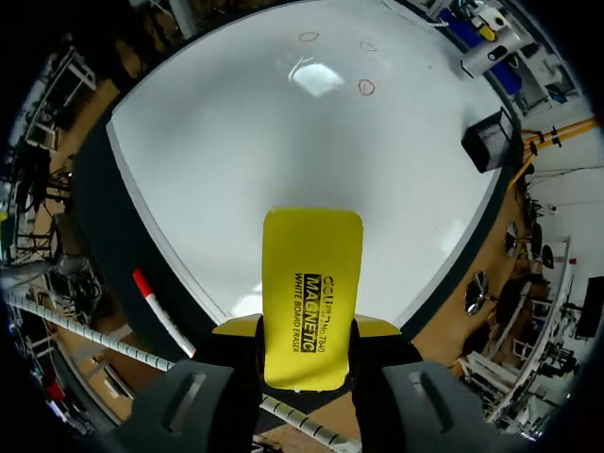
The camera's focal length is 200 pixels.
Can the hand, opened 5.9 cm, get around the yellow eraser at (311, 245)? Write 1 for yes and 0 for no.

1

